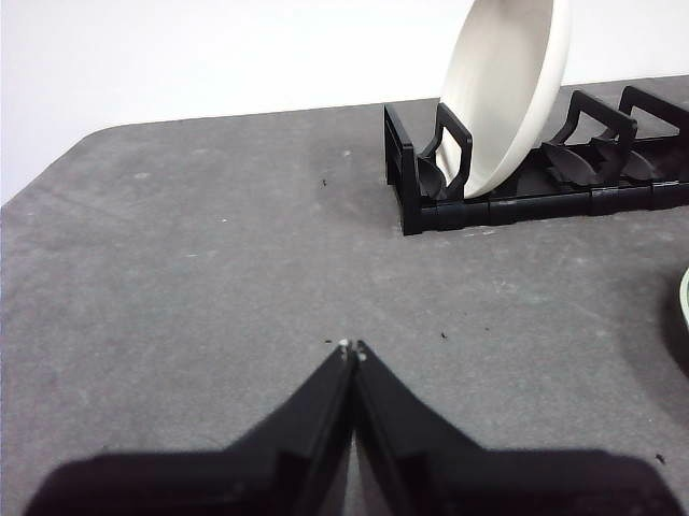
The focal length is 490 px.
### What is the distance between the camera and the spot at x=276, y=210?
18.3 in

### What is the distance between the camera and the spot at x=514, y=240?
15.5 in

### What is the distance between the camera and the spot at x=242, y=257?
15.7 in

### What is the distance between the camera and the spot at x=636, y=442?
9.3 in

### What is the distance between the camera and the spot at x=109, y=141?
26.6 in

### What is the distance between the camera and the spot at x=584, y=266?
14.1 in

